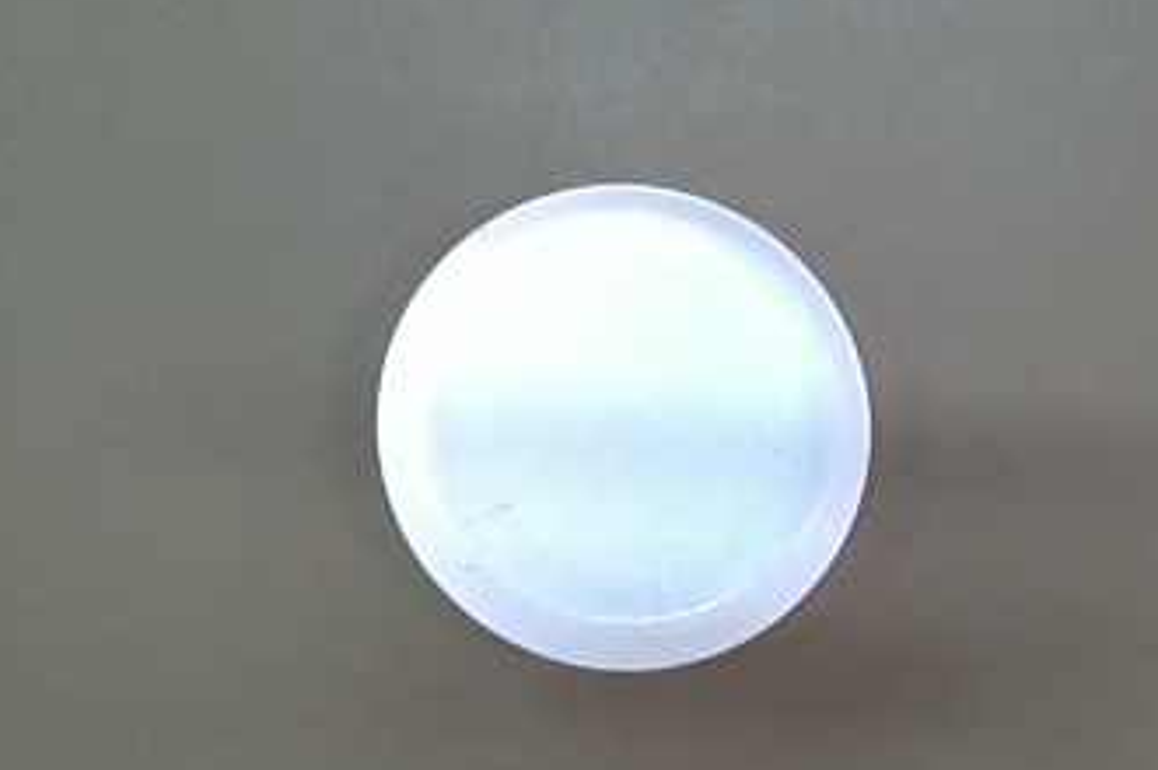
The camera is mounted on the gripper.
Would the white plate make it through a 39 cm-wide passage? Answer yes or no.
Yes
From where this photo was taken, how far away is the white plate?
52.0 cm
